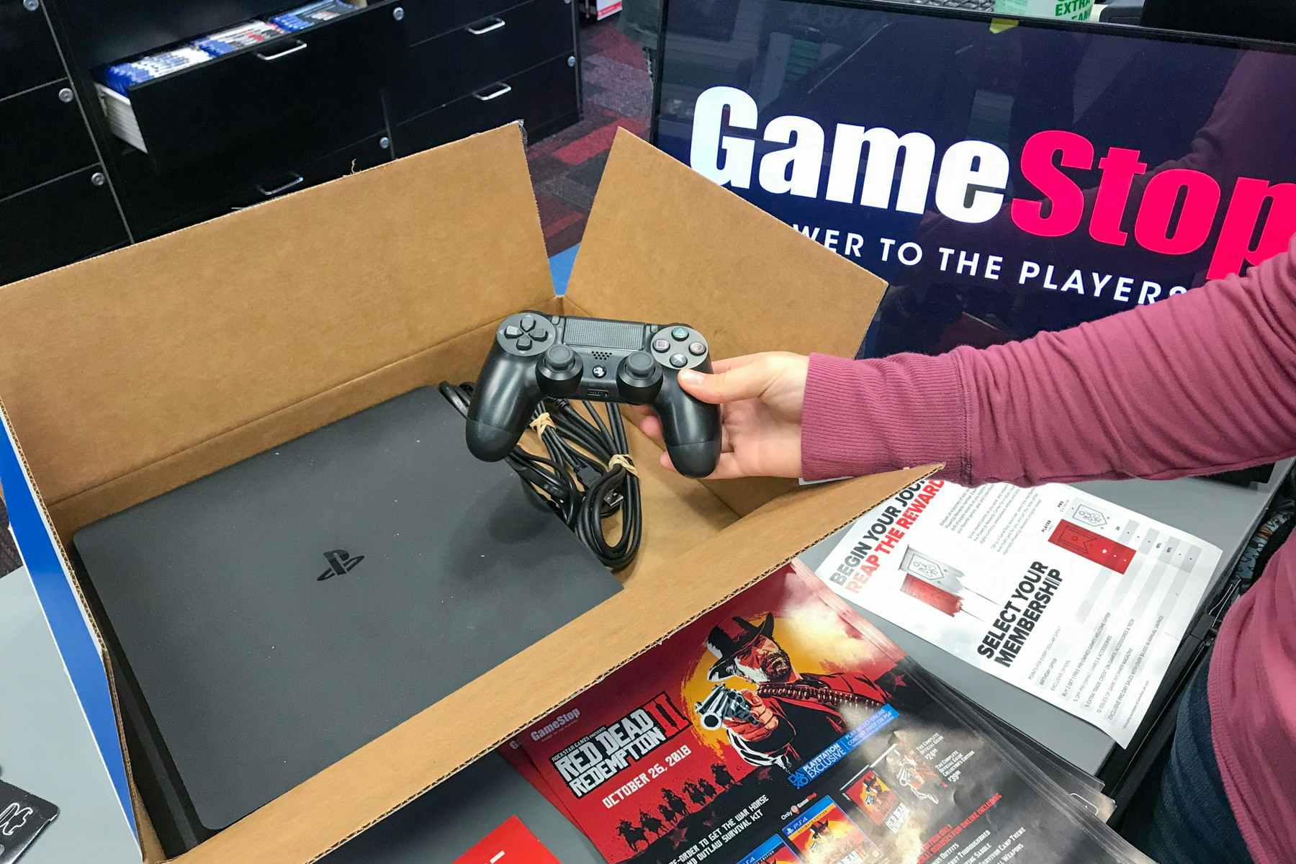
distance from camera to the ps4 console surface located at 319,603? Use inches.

It's about 31.5 in away.

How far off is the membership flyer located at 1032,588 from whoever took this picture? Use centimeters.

Roughly 90.9 cm from the viewpoint.

